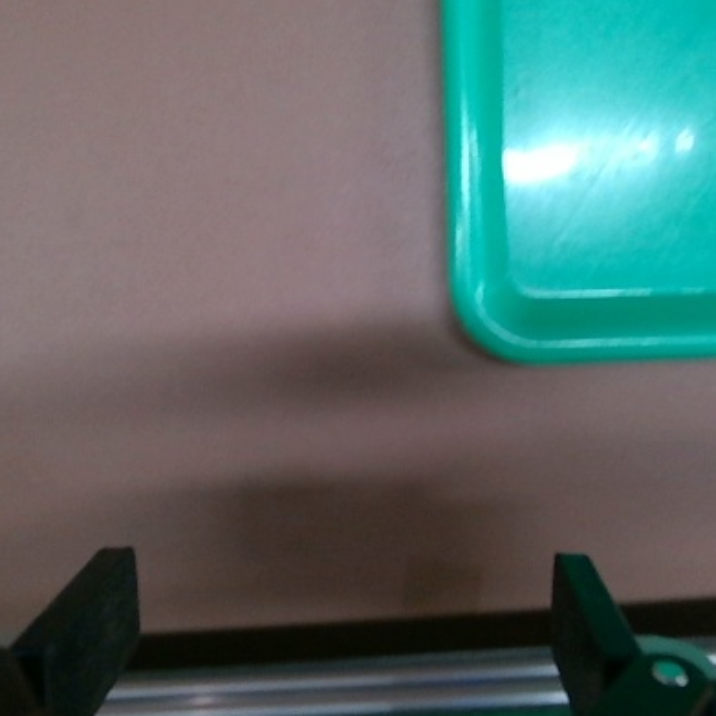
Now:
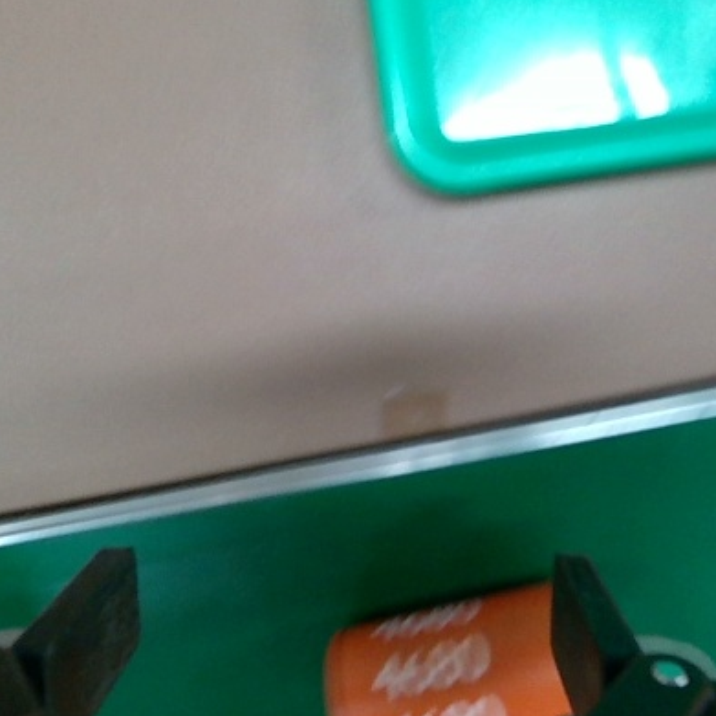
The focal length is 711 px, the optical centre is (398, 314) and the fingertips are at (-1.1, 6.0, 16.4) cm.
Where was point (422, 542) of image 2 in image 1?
out of view
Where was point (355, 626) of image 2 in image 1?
out of view
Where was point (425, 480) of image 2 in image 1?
out of view
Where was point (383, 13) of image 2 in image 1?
[460, 152]
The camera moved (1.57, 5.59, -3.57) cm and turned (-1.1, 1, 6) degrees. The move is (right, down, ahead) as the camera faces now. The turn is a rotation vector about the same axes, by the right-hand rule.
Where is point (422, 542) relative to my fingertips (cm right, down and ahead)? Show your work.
Same point in image 1: out of view, so can't triangulate
Depth by eye ≈ 24.4 cm
Right of the camera = (x - centre x) * depth / focal length = (422 - 398) * 24.4 / 711 = 0.8 cm
Down from the camera = (y - centre y) * depth / focal length = (542 - 314) * 24.4 / 711 = 7.8 cm
Offset = (right, down, depth) - fingertips = (0.8, 7.8, 24.4) - (-1.1, 6.0, 16.4) = (1.9, 1.8, 8.0) cm
Between the fingers? no
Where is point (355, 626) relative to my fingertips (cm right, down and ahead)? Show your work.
Same point in image 1: out of view, so can't triangulate
Depth by eye ≈ 24.7 cm
Right of the camera = (x - centre x) * depth / focal length = (355 - 398) * 24.7 / 711 = -1.5 cm
Down from the camera = (y - centre y) * depth / focal length = (626 - 314) * 24.7 / 711 = 10.8 cm
Offset = (right, down, depth) - fingertips = (-1.5, 10.8, 24.7) - (-1.1, 6.0, 16.4) = (-0.4, 4.8, 8.3) cm
Between the fingers? no
